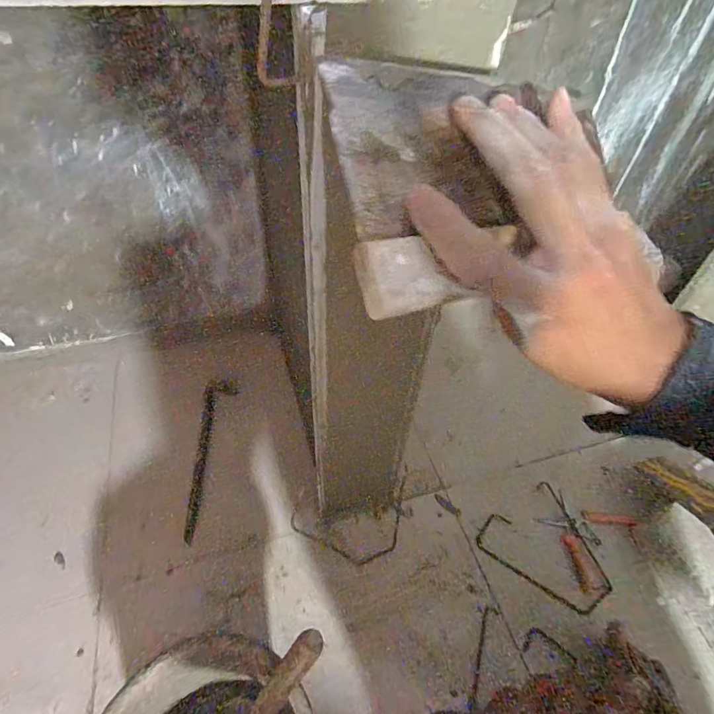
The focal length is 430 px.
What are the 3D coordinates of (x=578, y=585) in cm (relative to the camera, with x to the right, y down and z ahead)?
(36.3, 37.5, 70.6)

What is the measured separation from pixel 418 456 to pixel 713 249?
76.3cm

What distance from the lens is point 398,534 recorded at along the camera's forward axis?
2.426ft

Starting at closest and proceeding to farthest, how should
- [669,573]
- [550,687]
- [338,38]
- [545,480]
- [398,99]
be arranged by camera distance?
[398,99] → [338,38] → [550,687] → [669,573] → [545,480]

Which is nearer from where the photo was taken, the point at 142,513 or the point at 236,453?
the point at 142,513

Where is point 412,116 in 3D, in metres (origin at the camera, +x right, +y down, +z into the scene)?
(0.028, -0.119, 0.212)

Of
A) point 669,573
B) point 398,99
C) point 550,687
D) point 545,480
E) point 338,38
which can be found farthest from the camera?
point 545,480

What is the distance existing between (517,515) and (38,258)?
1.003 m

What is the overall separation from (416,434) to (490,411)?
163 mm

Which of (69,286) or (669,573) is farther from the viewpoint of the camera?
(69,286)

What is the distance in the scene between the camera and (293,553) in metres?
0.723

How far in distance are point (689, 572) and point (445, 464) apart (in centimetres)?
40.3

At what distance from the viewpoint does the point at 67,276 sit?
0.829 m

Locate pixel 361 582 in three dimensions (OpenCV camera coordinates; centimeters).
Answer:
(0.7, 36.7, 69.9)

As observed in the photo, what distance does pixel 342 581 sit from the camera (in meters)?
0.695

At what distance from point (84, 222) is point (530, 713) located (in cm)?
104.0

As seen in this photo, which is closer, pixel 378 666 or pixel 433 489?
pixel 378 666

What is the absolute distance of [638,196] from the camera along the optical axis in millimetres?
1073

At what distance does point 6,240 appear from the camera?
0.761 meters

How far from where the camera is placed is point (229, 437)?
853mm

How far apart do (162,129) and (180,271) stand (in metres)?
0.263

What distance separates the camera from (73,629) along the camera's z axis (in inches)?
25.14

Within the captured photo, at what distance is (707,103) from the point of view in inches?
36.37
